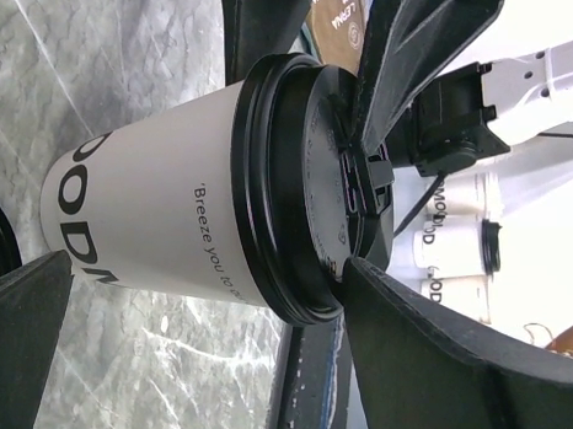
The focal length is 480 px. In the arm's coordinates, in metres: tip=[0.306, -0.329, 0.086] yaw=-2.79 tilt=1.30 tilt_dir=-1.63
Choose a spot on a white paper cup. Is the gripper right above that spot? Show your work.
White paper cup: at (177, 203)
Spot straight below the gripper: (201, 266)
Error right in the image: about -0.011 m
Error up in the image: about 0.018 m
Image right, in the arm's axes = (cos(yaw), sin(yaw)) = (cos(-2.79), sin(-2.79)) = (-0.939, -0.344)
Image up, in the arm's axes = (-sin(yaw), cos(yaw)) = (0.344, -0.939)
Move = error right * image right + error up * image up = -0.011 * (-0.939, -0.344) + 0.018 * (0.344, -0.939) = (0.017, -0.013) m
New position = tip + move = (0.306, -0.329) + (0.017, -0.013) = (0.323, -0.342) m
Length of the move = sqrt(0.017^2 + (-0.013)^2) = 0.021 m
Lined up (within 0.02 m)? 0.021 >= 0.02, so no
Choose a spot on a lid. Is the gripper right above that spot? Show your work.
Lid: at (300, 224)
Spot straight below the gripper: (201, 266)
Error right in the image: about -0.005 m (measured parallel to the ground, though from here the point appears right of the landing spot)
Error up in the image: about 0.009 m
Image right, in the arm's axes = (cos(yaw), sin(yaw)) = (cos(-2.79), sin(-2.79)) = (-0.939, -0.344)
Image up, in the arm's axes = (-sin(yaw), cos(yaw)) = (0.344, -0.939)
Move = error right * image right + error up * image up = -0.005 * (-0.939, -0.344) + 0.009 * (0.344, -0.939) = (0.008, -0.007) m
New position = tip + move = (0.306, -0.329) + (0.008, -0.007) = (0.314, -0.336) m
Length of the move = sqrt(0.008^2 + (-0.007)^2) = 0.011 m
Lined up (within 0.02 m)? 0.011 < 0.02, so yes
